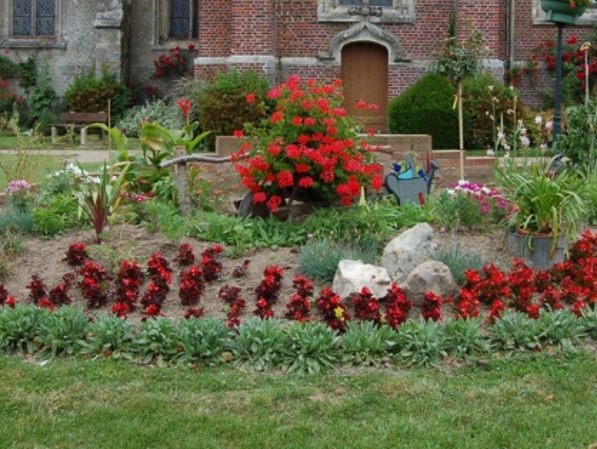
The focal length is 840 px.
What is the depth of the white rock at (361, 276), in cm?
527.7
